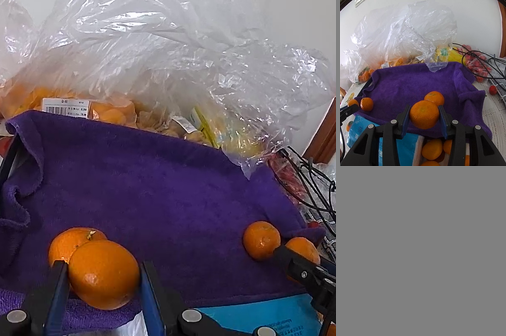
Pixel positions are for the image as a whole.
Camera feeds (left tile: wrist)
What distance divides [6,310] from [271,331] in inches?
4.81

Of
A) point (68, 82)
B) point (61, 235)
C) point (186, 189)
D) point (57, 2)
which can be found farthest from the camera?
point (186, 189)

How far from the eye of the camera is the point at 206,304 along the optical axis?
0.131 m

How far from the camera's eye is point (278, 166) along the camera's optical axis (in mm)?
398

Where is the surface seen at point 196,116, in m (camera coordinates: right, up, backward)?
(0.040, 0.068, -0.335)

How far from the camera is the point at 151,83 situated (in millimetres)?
282

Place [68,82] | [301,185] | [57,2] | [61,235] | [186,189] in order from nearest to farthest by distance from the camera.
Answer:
[61,235]
[57,2]
[68,82]
[186,189]
[301,185]

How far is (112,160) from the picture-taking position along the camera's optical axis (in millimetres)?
279

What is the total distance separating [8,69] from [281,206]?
329 mm

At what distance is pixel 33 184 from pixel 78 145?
7.9 cm

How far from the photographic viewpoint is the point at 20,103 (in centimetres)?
24.8

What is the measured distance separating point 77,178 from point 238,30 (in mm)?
191

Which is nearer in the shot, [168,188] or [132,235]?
[132,235]

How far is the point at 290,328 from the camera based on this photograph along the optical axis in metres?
0.129

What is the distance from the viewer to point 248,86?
0.256 metres

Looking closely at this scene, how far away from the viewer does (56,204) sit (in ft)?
0.654

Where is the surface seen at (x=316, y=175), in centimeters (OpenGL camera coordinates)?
(33.1, -0.3, -49.4)

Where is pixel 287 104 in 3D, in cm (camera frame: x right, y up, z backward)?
(11.9, 6.4, -22.5)

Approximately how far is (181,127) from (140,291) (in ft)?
0.859

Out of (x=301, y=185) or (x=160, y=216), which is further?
(x=301, y=185)

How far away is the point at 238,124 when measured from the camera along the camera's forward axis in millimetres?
283

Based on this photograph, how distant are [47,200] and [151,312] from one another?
6.22 inches
